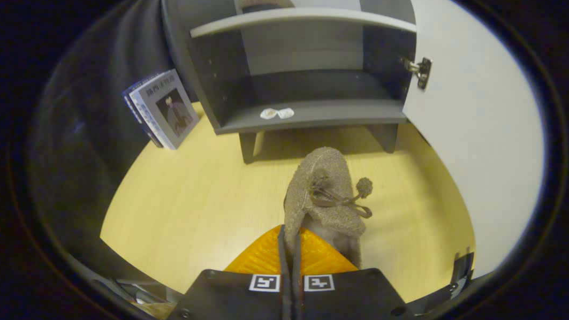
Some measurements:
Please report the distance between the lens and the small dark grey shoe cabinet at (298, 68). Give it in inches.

Approximately 19.1 in.

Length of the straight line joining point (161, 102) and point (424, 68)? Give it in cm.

It's about 60.2 cm.

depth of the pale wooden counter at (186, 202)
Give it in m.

Somewhere near 0.342 m.

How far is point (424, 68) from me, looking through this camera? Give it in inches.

I'd say 6.0 in.

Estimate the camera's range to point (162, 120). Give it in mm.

It's about 412 mm away.

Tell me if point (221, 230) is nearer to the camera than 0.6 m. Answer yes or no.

yes

